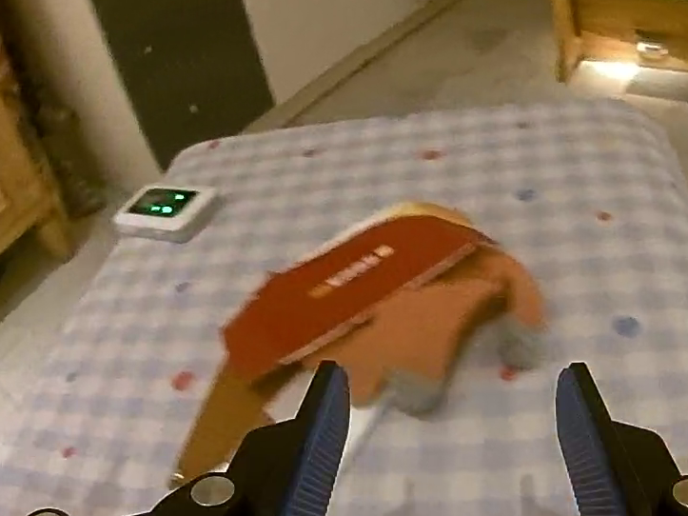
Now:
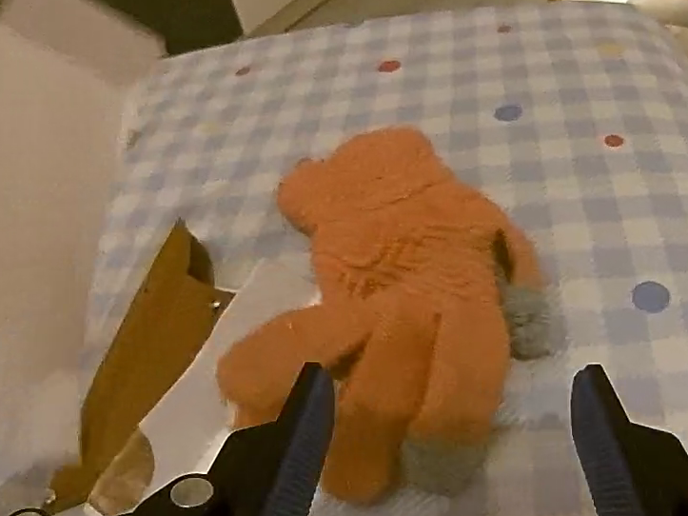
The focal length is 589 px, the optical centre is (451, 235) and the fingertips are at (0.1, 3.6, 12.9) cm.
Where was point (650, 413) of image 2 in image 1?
[626, 412]
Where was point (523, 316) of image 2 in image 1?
[537, 338]
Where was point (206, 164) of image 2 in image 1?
[289, 229]
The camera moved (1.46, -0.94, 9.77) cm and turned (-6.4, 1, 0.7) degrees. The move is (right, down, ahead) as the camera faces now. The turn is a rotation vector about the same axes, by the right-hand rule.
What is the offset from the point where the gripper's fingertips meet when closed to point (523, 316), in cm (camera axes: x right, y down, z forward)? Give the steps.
Match in image 1: (537, 338)
Lens distortion: small
With the camera's turn undone = (537, 338) rotated by (6.4, -1, -0.7) degrees = (526, 270)
Shift in y = 270 - 316 = -46 px
Pixels from centre = 270 - 235 = 35 px
Depth = (focal length * move down - pixels from centre * move ahead) / shift = (589 * (-0.94) - 35 * 9.77) / (-46) = (-553.66 - 341.95) / (-46) = -895.61 / (-46) = 19.5 cm
Right of the camera = (x - centre x) * depth / focal length = (523 - 451) * 19.5 / 589 = 2.4 cm
Down from the camera = (y - centre y) * depth / focal length = (316 - 235) * 19.5 / 589 = 2.7 cm
Offset = (right, down, depth) - fingertips = (2.4, 2.7, 19.5) - (0.1, 3.6, 12.9) = (2.3, -0.9, 6.6) cm
Is that point where the fingertips would close? no
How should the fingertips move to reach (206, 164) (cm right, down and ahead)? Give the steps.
Match in image 1: (289, 229)
Lens distortion: too large to triangulate
Depth by eye: about 31.5 cm
Right of the camera: about -14.0 cm
Down from the camera: about -4.1 cm
Offset = (right, down, depth) - fingertips = (-14.0, -4.1, 31.5) - (0.1, 3.6, 12.9) = (-14.1, -7.7, 18.6) cm
Is that point where the fingertips would close? no
